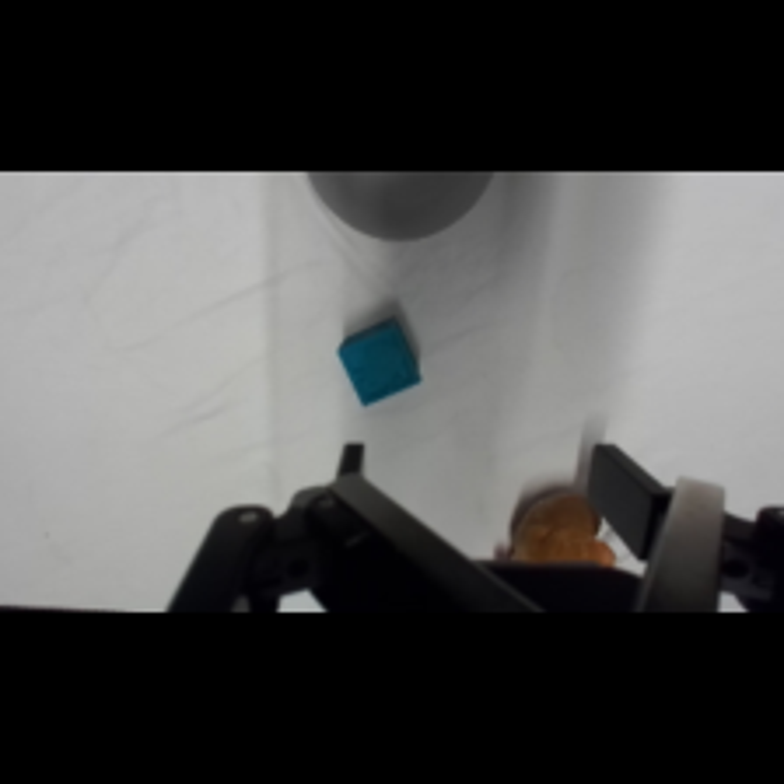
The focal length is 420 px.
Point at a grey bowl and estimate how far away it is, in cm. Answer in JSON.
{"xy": [400, 197], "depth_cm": 36.2}
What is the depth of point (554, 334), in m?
0.40
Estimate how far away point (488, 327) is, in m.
0.40
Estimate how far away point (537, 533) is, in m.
0.41
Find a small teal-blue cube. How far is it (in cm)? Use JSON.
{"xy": [379, 362], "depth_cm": 36.0}
